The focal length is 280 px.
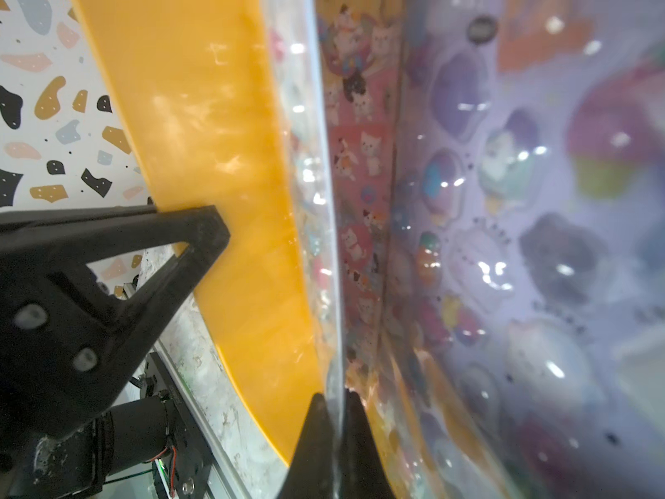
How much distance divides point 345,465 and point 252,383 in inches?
3.63

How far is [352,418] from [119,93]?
0.391ft

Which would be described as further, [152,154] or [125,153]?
[125,153]

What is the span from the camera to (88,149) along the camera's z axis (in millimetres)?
476

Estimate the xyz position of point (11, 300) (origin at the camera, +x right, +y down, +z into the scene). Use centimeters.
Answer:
(-9.1, 1.3, 8.1)

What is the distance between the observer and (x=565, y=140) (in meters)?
0.044

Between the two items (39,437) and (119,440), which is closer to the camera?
(39,437)

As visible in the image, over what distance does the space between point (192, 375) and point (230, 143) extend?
0.321m

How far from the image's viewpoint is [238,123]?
109 millimetres

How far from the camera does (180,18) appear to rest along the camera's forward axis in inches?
3.65

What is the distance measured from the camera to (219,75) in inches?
4.03

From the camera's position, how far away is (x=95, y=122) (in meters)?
0.473

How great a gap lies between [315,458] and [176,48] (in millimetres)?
122

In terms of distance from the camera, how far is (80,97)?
0.453 metres

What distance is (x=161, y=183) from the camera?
4.10 inches

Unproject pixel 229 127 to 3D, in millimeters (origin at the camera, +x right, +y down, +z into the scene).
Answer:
(-40, -44, 108)
